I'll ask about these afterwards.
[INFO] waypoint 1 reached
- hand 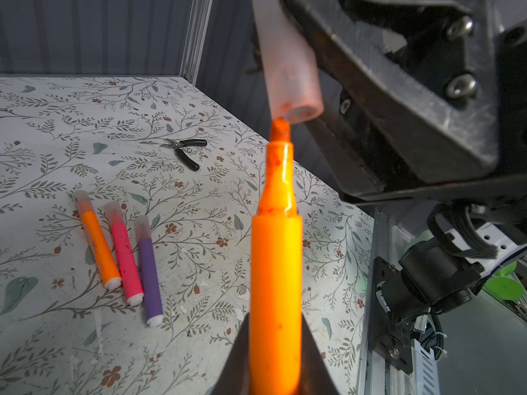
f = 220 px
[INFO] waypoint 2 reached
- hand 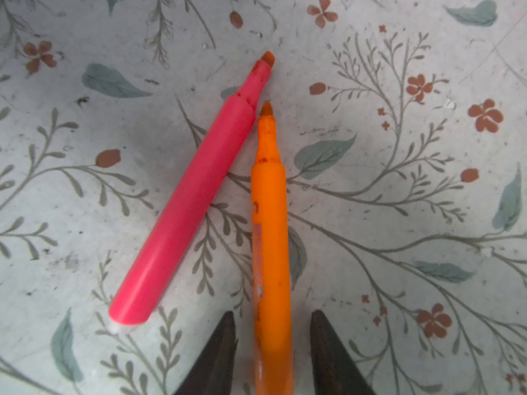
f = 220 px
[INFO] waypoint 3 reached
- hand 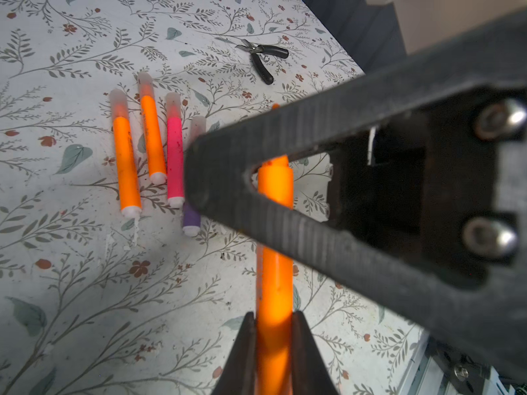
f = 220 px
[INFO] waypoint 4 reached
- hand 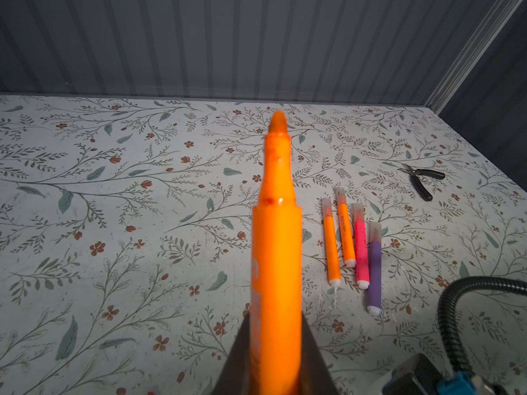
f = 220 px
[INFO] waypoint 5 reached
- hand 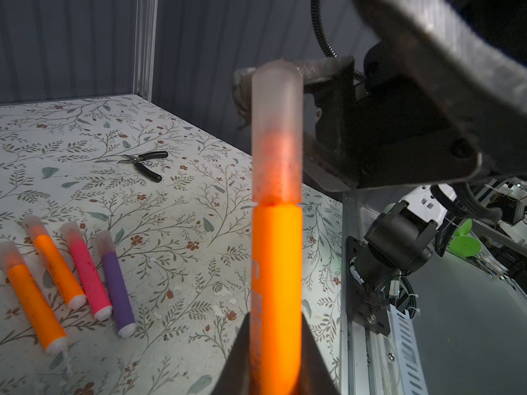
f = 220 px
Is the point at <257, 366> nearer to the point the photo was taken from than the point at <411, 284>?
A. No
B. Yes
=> B. Yes
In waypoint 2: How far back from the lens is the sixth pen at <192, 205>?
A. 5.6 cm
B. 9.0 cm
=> B. 9.0 cm
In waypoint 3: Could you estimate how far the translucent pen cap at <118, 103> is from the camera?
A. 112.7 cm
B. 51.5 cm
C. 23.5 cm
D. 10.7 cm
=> C. 23.5 cm
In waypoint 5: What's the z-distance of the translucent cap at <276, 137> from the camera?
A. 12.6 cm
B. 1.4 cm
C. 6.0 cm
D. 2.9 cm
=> C. 6.0 cm
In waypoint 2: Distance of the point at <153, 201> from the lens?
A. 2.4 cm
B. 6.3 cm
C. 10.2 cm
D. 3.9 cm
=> C. 10.2 cm
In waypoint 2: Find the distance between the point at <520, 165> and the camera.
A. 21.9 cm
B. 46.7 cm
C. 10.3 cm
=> C. 10.3 cm
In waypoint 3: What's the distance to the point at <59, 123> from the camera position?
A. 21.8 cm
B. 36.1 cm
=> A. 21.8 cm
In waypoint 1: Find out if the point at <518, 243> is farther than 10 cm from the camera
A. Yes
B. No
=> A. Yes
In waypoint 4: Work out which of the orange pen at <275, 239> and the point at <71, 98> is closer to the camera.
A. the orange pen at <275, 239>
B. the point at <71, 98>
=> A. the orange pen at <275, 239>
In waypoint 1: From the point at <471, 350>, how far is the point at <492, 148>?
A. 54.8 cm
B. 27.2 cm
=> A. 54.8 cm
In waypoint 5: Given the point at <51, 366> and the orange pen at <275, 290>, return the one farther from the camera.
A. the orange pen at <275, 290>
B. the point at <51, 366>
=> B. the point at <51, 366>
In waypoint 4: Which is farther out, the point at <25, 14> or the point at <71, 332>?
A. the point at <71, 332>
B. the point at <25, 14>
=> B. the point at <25, 14>
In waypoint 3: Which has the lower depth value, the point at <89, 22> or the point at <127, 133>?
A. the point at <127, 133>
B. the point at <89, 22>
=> A. the point at <127, 133>
